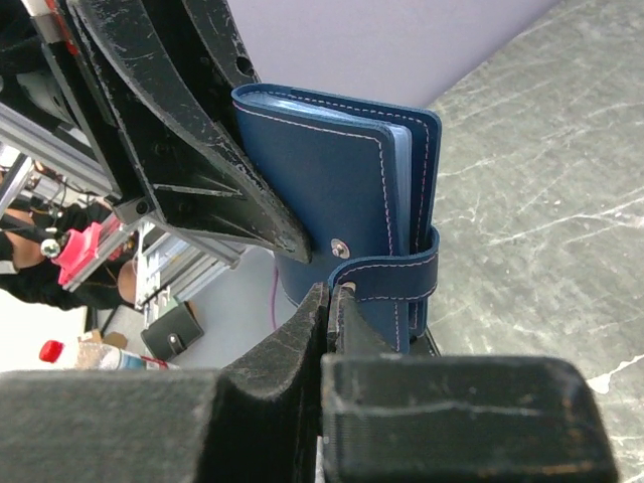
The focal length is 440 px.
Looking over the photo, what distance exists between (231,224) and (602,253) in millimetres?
416

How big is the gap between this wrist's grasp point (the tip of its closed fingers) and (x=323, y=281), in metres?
0.035

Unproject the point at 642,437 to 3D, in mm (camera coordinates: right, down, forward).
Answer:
(274, 167, 351)

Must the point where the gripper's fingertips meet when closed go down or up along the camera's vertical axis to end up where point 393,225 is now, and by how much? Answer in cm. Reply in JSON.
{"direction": "up", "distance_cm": 2.3}

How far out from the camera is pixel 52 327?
2508 mm

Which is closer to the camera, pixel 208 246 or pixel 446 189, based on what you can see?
pixel 446 189

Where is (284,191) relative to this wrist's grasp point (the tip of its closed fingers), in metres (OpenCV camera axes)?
(-0.019, -0.037, 0.019)

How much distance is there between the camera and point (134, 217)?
208mm

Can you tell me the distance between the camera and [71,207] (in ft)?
4.450

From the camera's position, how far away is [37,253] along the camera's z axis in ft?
4.379

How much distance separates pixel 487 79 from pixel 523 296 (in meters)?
0.376

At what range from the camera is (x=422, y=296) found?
0.520 ft

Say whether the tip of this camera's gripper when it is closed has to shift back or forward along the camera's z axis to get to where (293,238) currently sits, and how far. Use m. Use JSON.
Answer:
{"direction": "forward", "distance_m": 0.024}

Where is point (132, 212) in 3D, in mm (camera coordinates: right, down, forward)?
(-87, -13, 206)

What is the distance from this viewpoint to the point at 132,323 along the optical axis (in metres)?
2.512

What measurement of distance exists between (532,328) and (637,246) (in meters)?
0.135

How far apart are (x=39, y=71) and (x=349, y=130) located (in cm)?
19.1

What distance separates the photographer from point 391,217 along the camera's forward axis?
5.53 inches

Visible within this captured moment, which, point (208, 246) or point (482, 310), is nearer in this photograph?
point (482, 310)

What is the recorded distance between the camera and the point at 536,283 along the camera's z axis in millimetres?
471

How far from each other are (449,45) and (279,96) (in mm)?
630

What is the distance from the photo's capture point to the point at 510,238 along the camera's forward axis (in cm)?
51.8

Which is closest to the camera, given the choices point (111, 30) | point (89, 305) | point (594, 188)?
point (111, 30)

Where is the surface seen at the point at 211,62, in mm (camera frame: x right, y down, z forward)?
(-45, -73, 180)

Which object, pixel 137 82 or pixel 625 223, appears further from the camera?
pixel 625 223

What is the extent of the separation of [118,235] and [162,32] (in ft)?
4.062

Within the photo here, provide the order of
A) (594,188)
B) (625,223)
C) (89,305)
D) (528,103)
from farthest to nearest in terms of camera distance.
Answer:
(89,305), (528,103), (594,188), (625,223)
